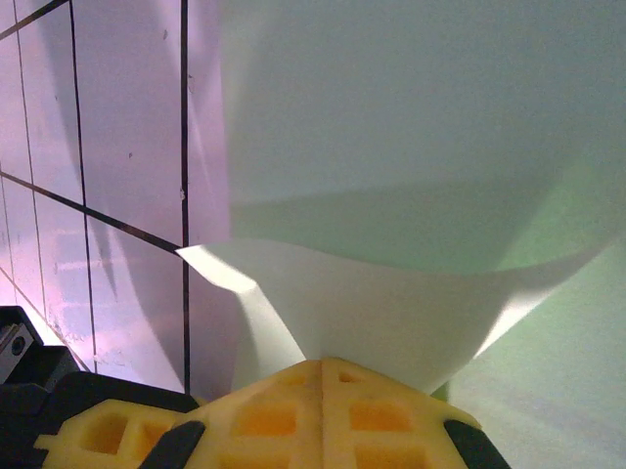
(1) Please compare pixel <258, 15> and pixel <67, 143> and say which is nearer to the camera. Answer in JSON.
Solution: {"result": "pixel <258, 15>"}
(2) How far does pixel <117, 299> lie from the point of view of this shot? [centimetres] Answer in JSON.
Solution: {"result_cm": 18}
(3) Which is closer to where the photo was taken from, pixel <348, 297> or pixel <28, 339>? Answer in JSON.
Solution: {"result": "pixel <348, 297>"}
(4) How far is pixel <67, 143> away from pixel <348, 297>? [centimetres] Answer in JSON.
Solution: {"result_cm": 19}
